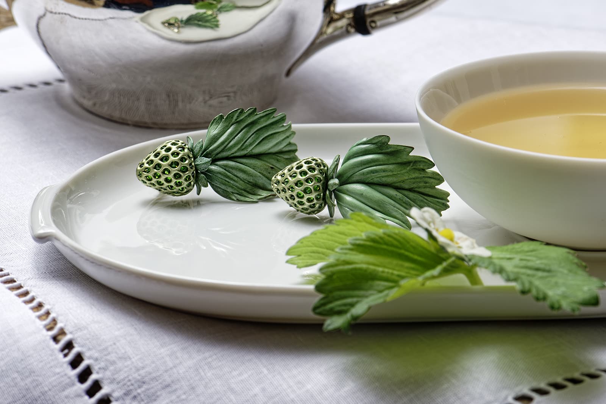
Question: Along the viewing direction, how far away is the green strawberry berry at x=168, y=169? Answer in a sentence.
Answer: From the lens, the green strawberry berry at x=168, y=169 is about 31.4 cm away.

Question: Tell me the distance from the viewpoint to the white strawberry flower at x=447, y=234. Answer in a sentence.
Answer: From the viewpoint of this photo, the white strawberry flower at x=447, y=234 is 26.1 cm away.

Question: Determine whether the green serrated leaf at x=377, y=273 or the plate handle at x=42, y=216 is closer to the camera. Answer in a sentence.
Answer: Between the plate handle at x=42, y=216 and the green serrated leaf at x=377, y=273, the nearer to the camera turns out to be the green serrated leaf.

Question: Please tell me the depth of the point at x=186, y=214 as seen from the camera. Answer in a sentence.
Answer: From the viewpoint of this photo, the point at x=186, y=214 is 30.9 cm away.

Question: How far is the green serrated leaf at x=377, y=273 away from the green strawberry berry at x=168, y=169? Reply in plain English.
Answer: Straight-line distance, the green serrated leaf at x=377, y=273 to the green strawberry berry at x=168, y=169: 9.4 cm.

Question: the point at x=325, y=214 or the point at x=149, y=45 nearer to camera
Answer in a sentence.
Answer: Of the point at x=325, y=214 and the point at x=149, y=45, nearest the camera position is the point at x=325, y=214.

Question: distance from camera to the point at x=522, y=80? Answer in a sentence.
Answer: The z-distance from the camera to the point at x=522, y=80 is 33.0 cm.

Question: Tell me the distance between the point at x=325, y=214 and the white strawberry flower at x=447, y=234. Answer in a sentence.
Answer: The estimated distance from the white strawberry flower at x=447, y=234 to the point at x=325, y=214 is 5.8 cm.

